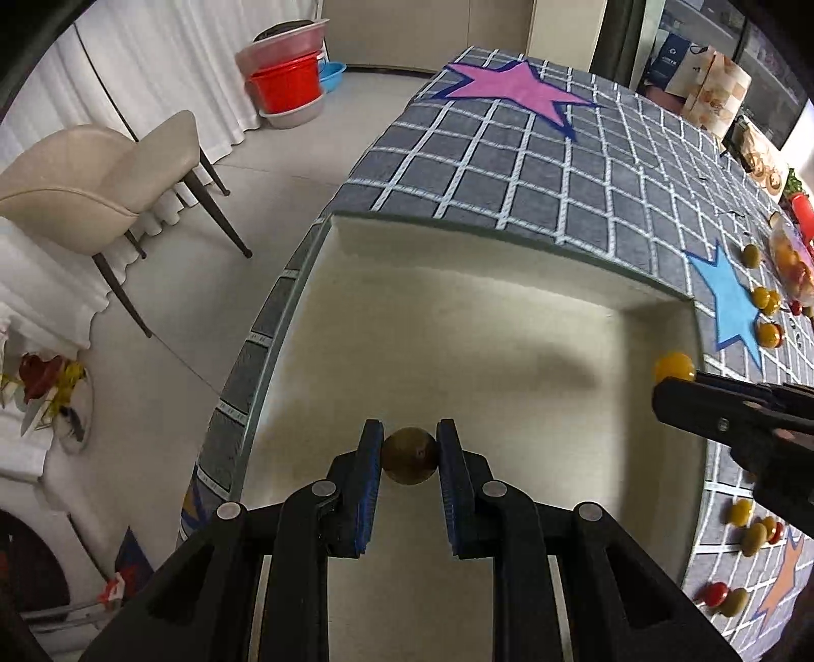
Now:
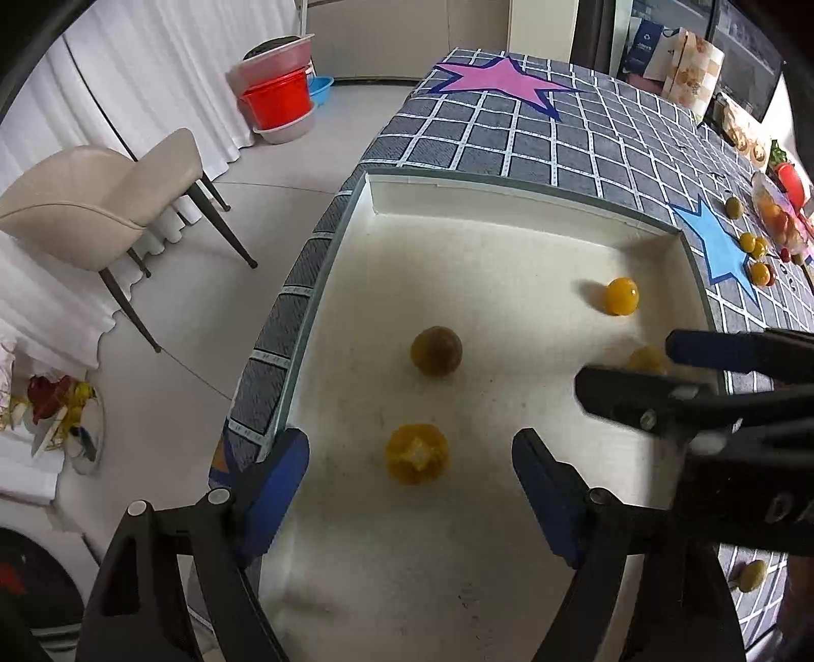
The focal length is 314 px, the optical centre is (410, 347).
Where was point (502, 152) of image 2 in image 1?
[507, 178]
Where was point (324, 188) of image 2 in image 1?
[325, 180]
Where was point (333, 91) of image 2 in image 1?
[345, 78]
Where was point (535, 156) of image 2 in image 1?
[544, 186]
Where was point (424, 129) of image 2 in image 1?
[422, 143]
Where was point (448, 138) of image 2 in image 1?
[447, 158]
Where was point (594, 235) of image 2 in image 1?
[595, 295]
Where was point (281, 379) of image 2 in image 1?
[243, 438]
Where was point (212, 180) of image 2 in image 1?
[214, 162]
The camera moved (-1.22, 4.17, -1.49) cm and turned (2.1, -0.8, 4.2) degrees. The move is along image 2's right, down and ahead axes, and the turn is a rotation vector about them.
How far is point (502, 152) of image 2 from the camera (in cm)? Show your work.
Match in image 1: (507, 178)
Lens distortion: too large to triangulate
Depth by eye ≈ 21.9 cm
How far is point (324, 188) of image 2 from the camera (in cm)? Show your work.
Match in image 1: (325, 180)
Lens distortion: too large to triangulate
Depth by eye ≈ 101.6 cm
